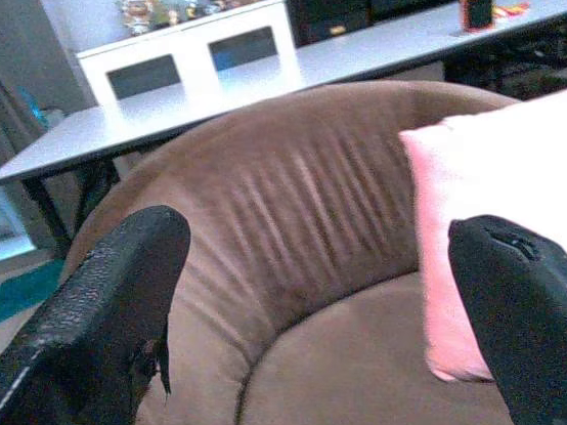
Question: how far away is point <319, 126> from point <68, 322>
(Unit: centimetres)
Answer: ~72.6 centimetres

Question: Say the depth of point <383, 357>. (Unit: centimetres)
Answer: Its depth is about 63.1 centimetres.

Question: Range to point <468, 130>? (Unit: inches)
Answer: Approximately 23.8 inches.

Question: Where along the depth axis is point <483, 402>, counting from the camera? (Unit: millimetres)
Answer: Looks like 525 millimetres.

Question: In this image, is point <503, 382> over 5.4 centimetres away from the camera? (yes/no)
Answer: Yes.

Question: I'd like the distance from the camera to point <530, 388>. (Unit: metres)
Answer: Looks like 0.073 metres.

